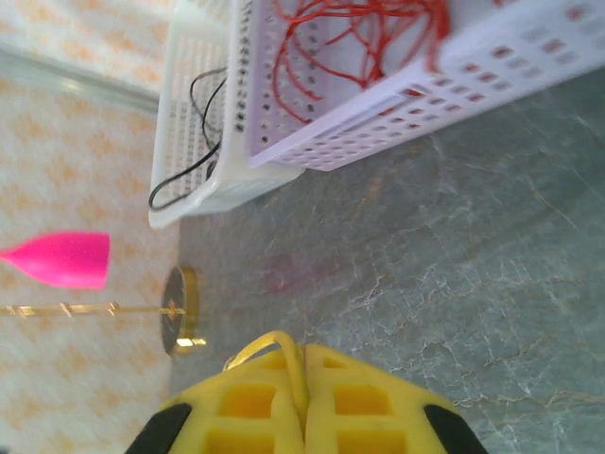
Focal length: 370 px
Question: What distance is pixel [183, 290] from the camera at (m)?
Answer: 0.605 meters

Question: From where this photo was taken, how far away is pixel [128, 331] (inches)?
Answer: 28.7 inches

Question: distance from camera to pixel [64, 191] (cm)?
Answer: 71.0 centimeters

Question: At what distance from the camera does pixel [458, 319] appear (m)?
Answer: 0.222 meters

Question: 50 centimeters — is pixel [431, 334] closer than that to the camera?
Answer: Yes

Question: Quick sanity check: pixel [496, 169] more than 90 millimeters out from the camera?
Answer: Yes

